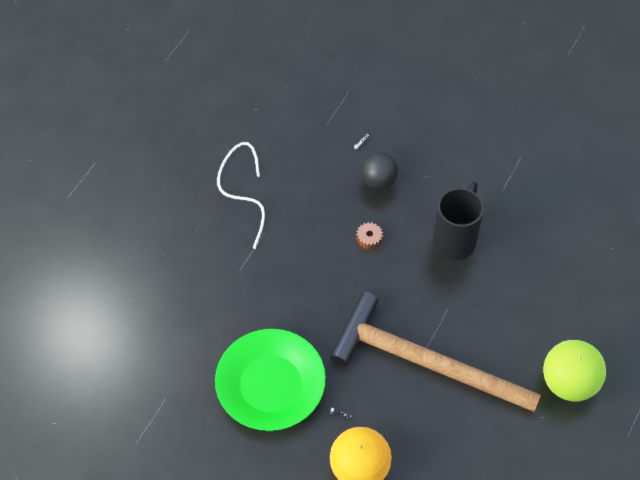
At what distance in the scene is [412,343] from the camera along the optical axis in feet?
5.24

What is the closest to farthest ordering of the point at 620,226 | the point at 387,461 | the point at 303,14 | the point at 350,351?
the point at 387,461
the point at 350,351
the point at 620,226
the point at 303,14

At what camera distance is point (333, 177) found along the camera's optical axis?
5.804 ft

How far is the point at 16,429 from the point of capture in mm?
1560

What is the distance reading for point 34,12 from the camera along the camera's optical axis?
1.95m

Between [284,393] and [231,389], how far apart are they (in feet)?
0.24

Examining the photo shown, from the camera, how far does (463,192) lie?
1645mm

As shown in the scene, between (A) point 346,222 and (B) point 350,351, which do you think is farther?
(A) point 346,222

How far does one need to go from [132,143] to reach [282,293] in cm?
36.3

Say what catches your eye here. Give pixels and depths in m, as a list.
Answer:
- gear [371, 232]: 1.705 m

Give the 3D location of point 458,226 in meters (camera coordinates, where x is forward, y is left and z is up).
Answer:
(1.609, -0.196, 0.019)

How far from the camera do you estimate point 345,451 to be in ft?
4.81

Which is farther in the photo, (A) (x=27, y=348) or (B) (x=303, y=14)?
(B) (x=303, y=14)

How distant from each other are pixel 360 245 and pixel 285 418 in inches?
11.79

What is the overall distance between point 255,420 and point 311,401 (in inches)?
3.17

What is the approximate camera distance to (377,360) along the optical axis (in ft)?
5.28

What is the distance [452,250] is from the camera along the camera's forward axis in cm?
166.8

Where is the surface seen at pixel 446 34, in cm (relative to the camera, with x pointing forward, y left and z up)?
(191.5, -21.3, 34.5)
